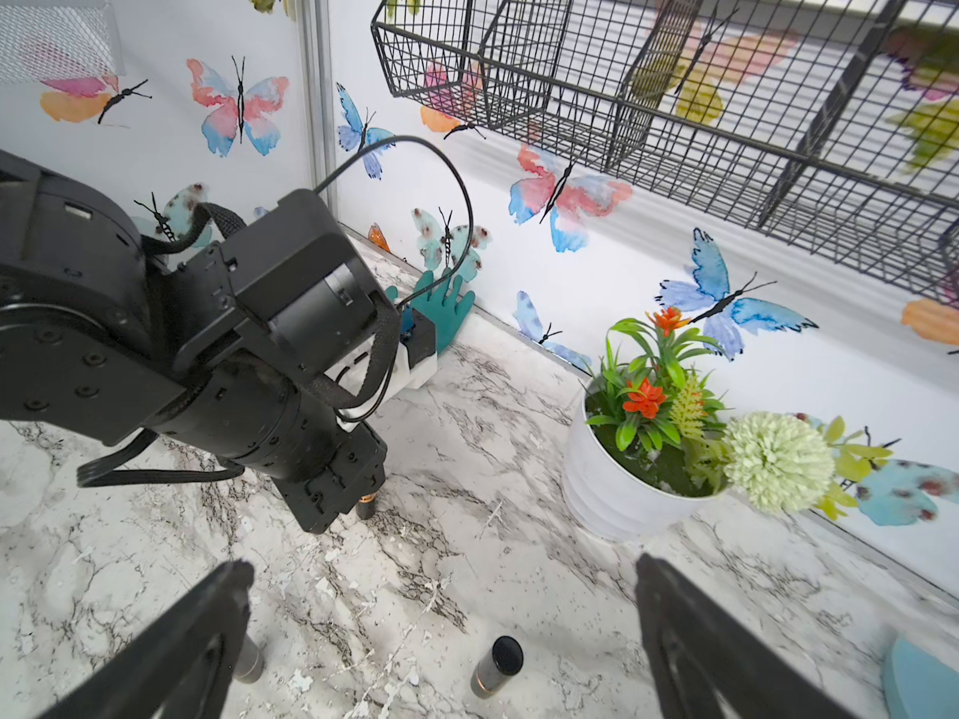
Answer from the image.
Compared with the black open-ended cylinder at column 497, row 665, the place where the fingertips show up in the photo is higher.
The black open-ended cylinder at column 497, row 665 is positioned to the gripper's right.
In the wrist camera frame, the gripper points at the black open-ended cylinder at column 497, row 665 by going down.
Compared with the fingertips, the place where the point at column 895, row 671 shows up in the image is lower.
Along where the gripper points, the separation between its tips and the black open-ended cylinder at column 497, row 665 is 77 millimeters.
